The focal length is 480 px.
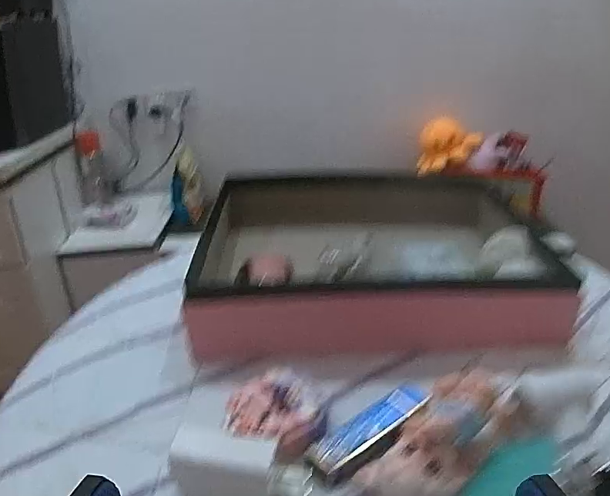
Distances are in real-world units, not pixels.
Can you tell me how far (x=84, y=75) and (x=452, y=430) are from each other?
1.49m

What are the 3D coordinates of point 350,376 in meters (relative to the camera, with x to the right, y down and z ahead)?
(0.028, 0.078, 0.282)

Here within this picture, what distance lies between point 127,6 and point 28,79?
373mm

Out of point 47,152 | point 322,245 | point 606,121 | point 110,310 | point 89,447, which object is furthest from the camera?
point 606,121

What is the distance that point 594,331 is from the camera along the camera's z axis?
317mm

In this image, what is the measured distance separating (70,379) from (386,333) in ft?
0.69

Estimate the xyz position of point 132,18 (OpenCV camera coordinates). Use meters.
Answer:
(-0.506, -0.713, 1.248)

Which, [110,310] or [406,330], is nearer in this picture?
[406,330]

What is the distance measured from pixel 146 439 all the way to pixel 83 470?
40 millimetres

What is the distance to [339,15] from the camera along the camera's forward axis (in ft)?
4.18

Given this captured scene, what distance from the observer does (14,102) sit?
1.02 meters

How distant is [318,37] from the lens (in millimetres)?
1302

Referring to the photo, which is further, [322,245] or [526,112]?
[526,112]

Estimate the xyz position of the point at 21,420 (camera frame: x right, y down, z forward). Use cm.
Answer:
(-17.7, 9.8, 24.1)

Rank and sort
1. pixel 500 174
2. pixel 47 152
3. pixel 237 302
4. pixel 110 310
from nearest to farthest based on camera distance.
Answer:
pixel 237 302 < pixel 110 310 < pixel 47 152 < pixel 500 174

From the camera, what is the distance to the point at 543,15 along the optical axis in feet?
4.10

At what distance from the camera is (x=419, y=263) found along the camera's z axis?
346mm

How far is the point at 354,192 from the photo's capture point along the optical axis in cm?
48.7

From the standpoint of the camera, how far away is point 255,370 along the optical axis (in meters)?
0.29

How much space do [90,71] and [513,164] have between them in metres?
1.32

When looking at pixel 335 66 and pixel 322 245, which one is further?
pixel 335 66

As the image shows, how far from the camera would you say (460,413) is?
0.19 m

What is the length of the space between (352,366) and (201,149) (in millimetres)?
1254
